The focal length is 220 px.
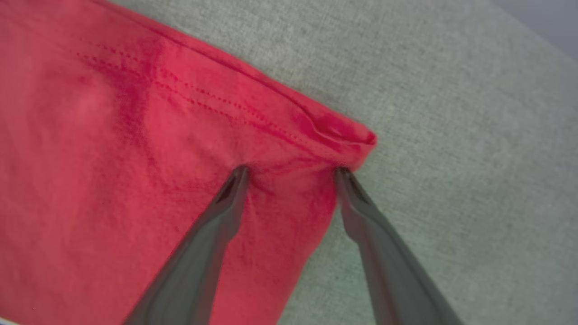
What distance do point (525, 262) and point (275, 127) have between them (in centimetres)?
15.2

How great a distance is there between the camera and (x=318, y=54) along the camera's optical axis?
10.1cm

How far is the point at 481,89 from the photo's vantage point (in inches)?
3.92

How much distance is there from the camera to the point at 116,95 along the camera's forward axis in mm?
114

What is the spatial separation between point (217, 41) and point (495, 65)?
13.2 centimetres

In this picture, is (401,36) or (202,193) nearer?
(401,36)

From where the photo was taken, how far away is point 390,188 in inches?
4.22

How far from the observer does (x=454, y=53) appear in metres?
0.098

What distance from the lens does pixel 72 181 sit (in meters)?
0.115

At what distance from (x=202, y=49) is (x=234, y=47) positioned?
1.6cm

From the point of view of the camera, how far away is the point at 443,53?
3.85 inches

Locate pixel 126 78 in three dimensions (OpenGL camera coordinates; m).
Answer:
(-0.083, 0.042, -0.112)

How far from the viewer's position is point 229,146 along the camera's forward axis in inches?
4.51

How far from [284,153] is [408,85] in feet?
0.218

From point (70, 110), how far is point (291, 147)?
11.9cm

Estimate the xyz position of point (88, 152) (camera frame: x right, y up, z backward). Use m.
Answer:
(-0.107, 0.004, -0.116)

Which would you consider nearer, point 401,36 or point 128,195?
point 401,36

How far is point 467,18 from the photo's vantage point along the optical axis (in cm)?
9.5

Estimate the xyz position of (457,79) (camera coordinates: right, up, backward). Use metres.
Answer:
(0.079, 0.037, -0.099)

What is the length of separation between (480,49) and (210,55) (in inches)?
4.87
